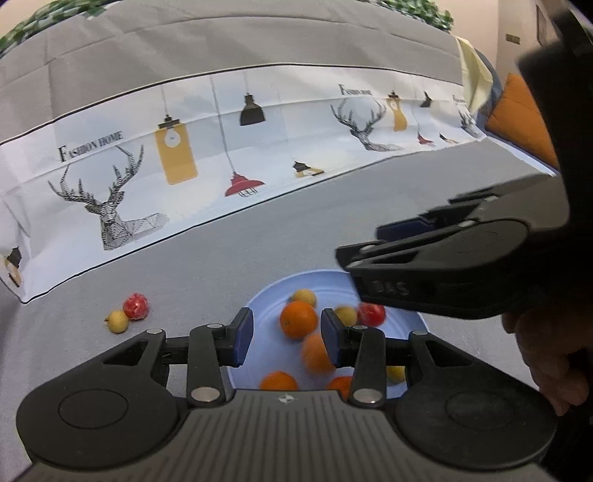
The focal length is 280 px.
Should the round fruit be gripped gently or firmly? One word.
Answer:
Gently
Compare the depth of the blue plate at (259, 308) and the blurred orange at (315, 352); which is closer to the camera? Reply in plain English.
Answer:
Weighing the blue plate at (259, 308) against the blurred orange at (315, 352) for camera distance, the nearer is the blurred orange.
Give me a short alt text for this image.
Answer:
Gripper reaching over a plate of fruit
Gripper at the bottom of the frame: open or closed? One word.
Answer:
Open
